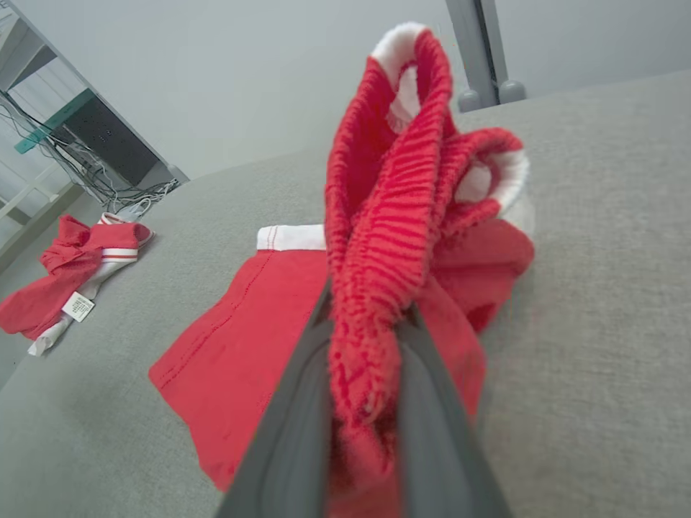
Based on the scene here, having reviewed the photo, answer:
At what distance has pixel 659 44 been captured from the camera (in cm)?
41.0

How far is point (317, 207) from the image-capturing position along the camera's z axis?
0.317 m

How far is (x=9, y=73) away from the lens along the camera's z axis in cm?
142.1

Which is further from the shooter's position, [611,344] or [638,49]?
[638,49]

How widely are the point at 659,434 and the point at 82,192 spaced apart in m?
3.049

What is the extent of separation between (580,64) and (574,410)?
545mm

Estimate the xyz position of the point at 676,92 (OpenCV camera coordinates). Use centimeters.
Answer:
(22.7, -11.5, 21.4)

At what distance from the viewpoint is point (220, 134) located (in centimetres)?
91.9

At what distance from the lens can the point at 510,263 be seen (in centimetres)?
15.1

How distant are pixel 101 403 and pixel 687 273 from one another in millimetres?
399

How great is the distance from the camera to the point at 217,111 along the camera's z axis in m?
0.856

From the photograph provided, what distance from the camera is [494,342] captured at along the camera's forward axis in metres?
0.161

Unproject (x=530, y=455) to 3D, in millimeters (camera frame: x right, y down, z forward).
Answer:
(71, 76, 130)

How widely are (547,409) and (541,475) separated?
25mm

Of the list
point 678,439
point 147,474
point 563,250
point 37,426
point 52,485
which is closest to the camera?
point 678,439

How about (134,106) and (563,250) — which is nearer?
(563,250)

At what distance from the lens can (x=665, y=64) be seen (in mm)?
423

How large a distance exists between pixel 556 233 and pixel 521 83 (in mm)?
468

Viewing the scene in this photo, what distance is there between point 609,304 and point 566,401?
0.161 feet

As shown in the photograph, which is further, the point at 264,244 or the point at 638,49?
the point at 638,49

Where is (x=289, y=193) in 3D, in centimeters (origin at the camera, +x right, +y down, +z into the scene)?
(-5.8, -6.8, 36.5)

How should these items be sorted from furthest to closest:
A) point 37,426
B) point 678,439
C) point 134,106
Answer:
point 134,106 > point 37,426 > point 678,439

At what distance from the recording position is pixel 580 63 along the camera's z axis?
1.546ft
